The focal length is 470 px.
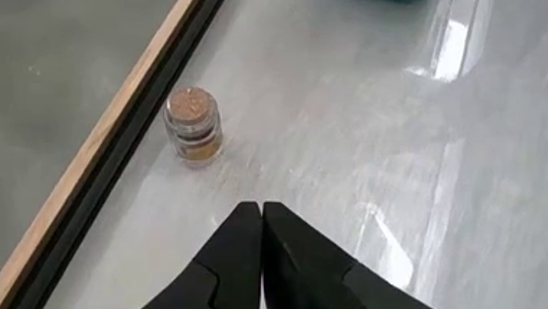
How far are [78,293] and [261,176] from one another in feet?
0.52

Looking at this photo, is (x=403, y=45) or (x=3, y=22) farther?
(x=3, y=22)

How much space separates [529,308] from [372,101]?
18.3 cm

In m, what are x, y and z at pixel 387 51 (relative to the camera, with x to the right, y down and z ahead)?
(0.099, -0.092, 0.428)

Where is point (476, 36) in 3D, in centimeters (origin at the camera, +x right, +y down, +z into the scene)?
(18.0, -10.6, 43.8)

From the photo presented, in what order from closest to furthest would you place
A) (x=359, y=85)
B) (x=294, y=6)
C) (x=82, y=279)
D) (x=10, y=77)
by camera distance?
(x=82, y=279), (x=359, y=85), (x=294, y=6), (x=10, y=77)

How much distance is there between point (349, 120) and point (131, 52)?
1.29m

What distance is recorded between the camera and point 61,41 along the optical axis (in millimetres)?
1551

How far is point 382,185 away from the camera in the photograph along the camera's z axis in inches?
14.35

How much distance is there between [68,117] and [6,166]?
0.23 m

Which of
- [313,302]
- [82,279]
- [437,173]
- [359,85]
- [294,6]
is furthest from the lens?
[294,6]

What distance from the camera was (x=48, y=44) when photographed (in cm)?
154.4

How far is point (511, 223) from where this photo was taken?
1.156 ft

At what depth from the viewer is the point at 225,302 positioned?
6.1 cm

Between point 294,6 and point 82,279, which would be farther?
point 294,6

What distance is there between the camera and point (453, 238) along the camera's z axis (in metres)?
0.35

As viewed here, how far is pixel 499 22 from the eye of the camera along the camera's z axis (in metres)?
0.45

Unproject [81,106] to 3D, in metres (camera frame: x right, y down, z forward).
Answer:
(-0.610, -0.153, 1.417)

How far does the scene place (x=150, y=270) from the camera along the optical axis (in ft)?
1.07

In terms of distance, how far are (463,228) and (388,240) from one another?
2.14 inches

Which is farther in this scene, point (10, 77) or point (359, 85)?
point (10, 77)

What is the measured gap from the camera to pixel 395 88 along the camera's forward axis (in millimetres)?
409
